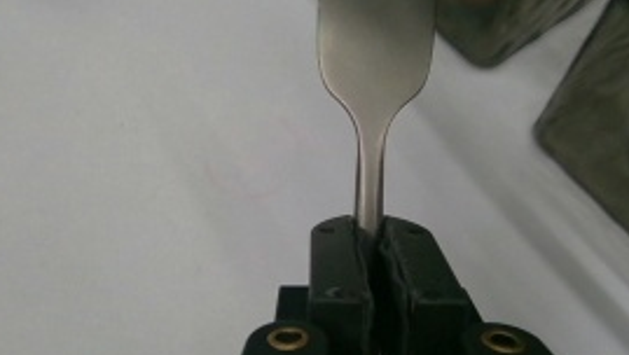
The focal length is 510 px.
I want to know how far the tines at <379, 10> is from the camera. Round it. -> 10 centimetres
Could you figure out which of the spot at <323, 241> and the spot at <270, 239> is farther away? -> the spot at <270, 239>
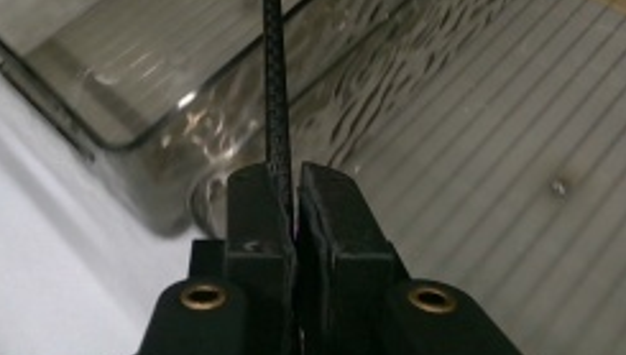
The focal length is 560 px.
I want to know how far the spot at <93, 335> is from the camera. Round it. -> 22 centimetres
